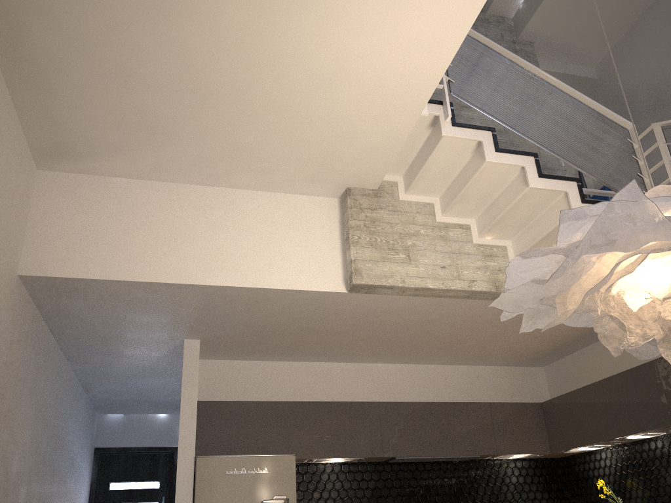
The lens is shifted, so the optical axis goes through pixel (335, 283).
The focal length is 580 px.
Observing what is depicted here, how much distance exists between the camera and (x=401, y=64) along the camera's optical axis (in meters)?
3.37

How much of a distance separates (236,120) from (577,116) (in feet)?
7.97

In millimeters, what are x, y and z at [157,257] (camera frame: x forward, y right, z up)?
(4097, -1256, 186)

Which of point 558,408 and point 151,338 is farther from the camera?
point 558,408

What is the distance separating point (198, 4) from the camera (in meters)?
2.92

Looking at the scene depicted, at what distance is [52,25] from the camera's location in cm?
300

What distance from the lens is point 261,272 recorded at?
4.25 metres

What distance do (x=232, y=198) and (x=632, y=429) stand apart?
12.5 ft

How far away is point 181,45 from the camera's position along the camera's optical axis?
3161 mm

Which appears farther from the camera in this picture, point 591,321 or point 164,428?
point 164,428

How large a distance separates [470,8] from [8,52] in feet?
8.16

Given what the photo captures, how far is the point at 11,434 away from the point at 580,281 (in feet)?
12.2

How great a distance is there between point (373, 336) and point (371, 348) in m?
0.37

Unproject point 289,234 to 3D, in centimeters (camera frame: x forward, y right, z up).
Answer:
(444, -35, 38)

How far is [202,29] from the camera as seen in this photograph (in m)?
3.07

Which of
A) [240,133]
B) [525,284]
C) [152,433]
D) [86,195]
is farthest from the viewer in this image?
[152,433]

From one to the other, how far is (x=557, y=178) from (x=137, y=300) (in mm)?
3105

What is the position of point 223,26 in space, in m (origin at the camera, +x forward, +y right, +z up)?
(3.06, -0.59, 1.35)

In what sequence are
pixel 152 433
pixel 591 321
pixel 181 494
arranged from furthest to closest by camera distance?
pixel 152 433, pixel 181 494, pixel 591 321

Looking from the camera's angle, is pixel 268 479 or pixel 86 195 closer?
pixel 86 195

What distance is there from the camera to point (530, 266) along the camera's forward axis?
6.23 ft

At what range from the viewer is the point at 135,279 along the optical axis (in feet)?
13.1

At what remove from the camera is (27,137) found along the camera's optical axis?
12.5 ft
